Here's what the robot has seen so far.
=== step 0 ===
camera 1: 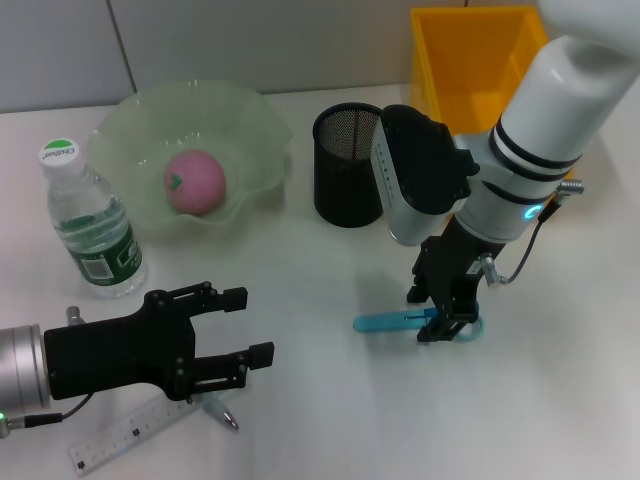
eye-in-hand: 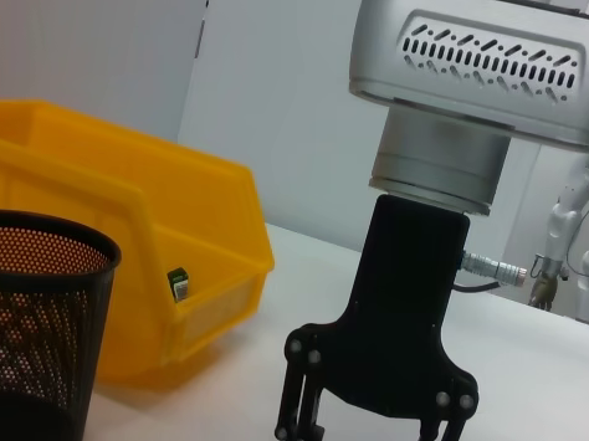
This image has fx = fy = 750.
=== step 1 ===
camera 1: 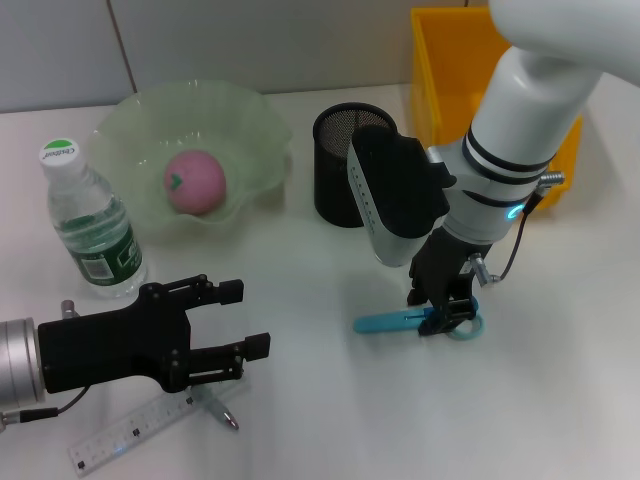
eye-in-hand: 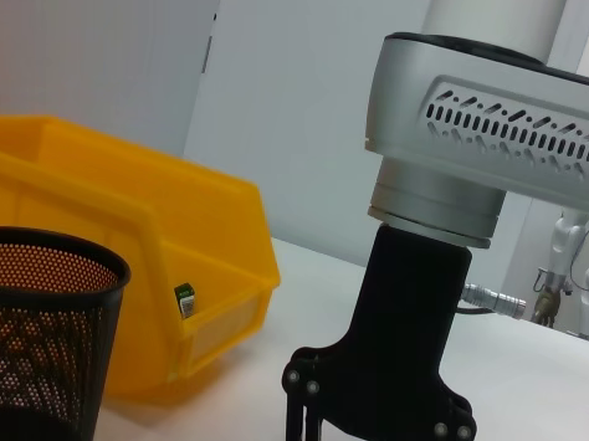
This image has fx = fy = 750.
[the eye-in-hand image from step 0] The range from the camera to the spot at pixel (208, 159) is 0.530 metres.
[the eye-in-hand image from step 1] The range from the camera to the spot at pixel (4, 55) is 0.567 metres.
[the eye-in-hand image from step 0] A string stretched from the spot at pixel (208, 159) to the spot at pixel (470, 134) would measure 0.272 metres.
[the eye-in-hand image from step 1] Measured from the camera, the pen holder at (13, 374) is 0.315 metres away.
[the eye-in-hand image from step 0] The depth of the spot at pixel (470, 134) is 0.290 metres.
